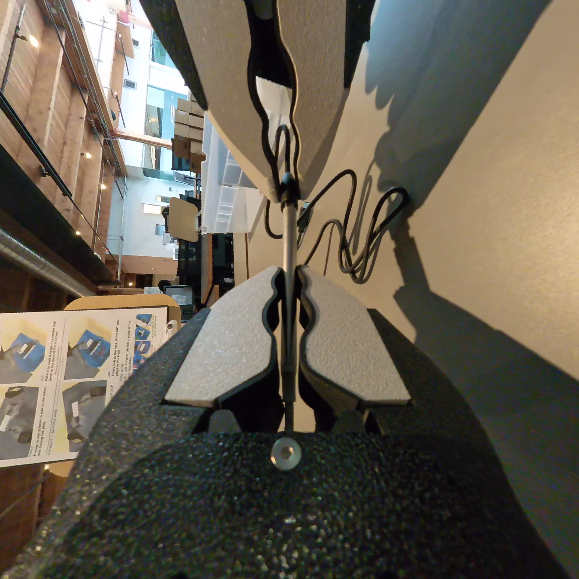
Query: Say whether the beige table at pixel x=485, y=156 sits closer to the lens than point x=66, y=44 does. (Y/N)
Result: Y.
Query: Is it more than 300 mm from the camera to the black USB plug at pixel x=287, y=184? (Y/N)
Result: N.
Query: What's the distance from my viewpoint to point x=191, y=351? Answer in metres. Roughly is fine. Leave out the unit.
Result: 0.08
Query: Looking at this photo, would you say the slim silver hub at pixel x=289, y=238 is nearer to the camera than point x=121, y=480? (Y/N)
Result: N.
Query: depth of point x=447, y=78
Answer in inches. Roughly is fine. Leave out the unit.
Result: 5
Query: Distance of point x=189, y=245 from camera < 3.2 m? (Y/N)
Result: Y.
